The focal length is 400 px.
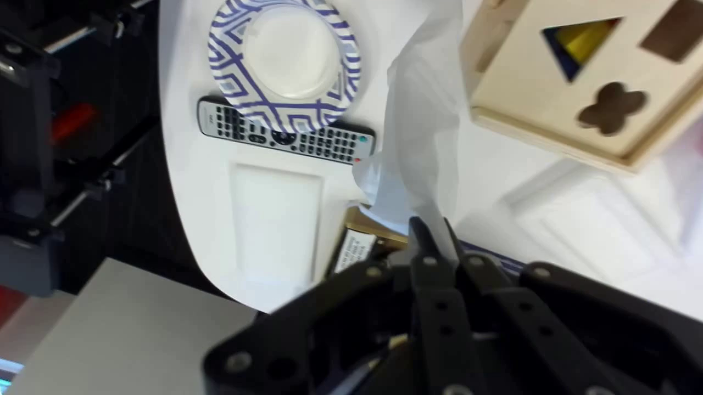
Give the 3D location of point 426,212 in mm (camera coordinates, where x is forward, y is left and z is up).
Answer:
(164, -29, -6)

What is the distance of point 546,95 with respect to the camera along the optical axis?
0.286 m

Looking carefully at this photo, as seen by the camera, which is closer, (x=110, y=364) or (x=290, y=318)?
(x=290, y=318)

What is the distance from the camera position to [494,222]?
0.542 m

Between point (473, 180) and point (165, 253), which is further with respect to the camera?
point (165, 253)

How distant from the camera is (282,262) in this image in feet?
2.124

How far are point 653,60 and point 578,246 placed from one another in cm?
33.6

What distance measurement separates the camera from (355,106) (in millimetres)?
450

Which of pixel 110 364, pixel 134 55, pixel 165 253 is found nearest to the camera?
pixel 134 55

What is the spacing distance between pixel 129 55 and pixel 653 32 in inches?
54.98

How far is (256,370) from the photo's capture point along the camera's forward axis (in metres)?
0.083

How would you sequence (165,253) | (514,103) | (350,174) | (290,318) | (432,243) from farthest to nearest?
(165,253) > (350,174) > (514,103) > (432,243) > (290,318)

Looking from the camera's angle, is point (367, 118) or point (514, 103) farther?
point (367, 118)

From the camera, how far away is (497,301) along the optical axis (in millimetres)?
100

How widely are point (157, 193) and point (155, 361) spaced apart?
677 mm

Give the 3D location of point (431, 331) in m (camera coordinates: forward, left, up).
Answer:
(0.088, -0.017, -0.029)

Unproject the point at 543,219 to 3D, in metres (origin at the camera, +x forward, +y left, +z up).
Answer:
(0.510, -0.239, -0.027)

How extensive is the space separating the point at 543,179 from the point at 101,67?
1.379 metres

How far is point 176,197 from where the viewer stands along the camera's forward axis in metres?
0.575

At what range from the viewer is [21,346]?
1676 millimetres

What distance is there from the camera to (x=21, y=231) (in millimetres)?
375

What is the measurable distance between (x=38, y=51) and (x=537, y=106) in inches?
13.30

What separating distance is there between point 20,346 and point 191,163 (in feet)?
5.795
